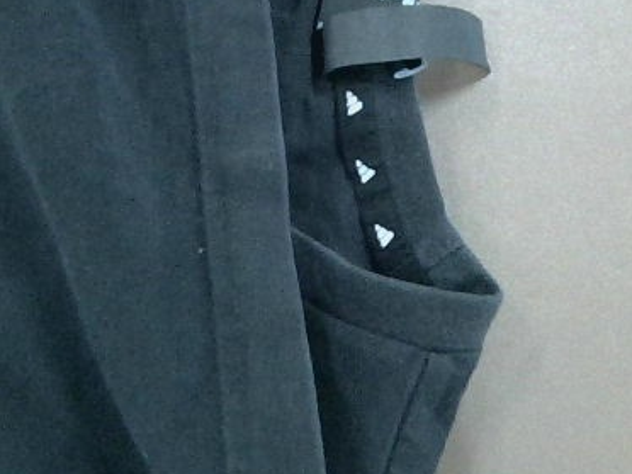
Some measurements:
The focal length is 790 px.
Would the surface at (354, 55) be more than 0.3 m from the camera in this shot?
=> no
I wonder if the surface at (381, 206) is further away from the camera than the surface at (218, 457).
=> yes
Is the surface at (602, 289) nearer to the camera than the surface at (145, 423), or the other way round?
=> surface at (145, 423)
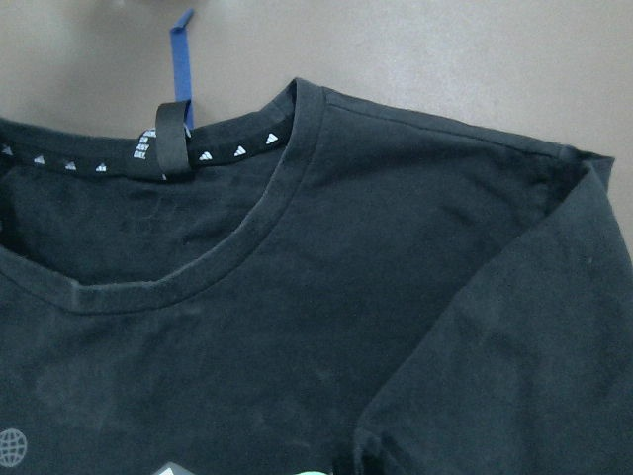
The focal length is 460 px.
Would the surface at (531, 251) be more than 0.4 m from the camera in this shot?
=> no
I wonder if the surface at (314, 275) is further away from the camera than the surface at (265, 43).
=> no
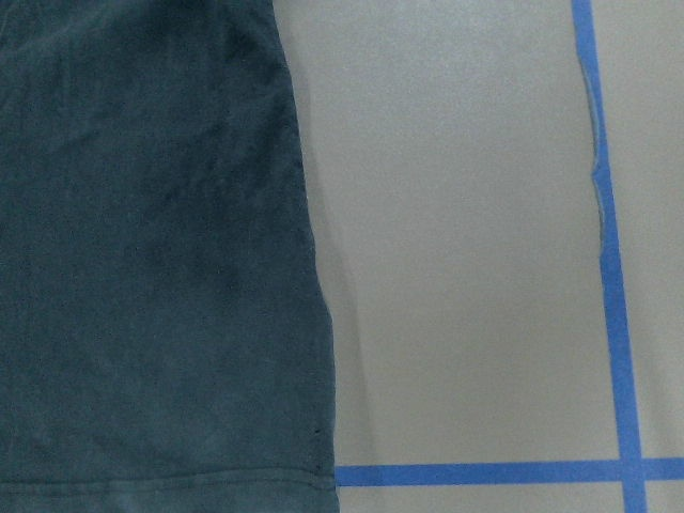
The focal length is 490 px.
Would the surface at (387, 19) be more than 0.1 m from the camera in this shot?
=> yes
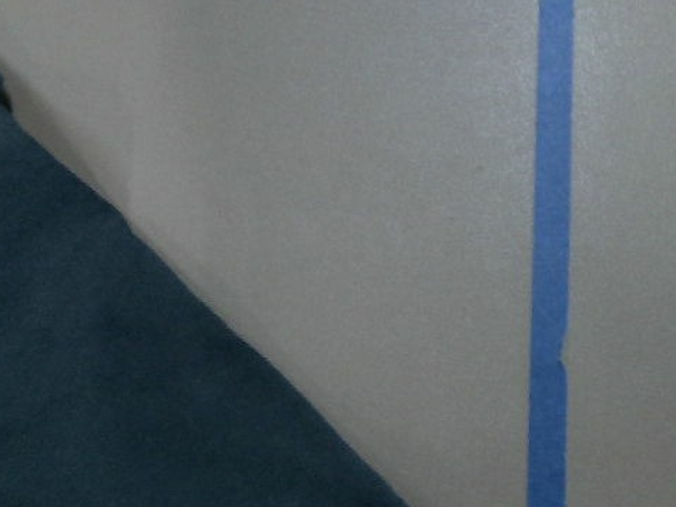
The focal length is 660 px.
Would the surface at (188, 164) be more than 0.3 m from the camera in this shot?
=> no
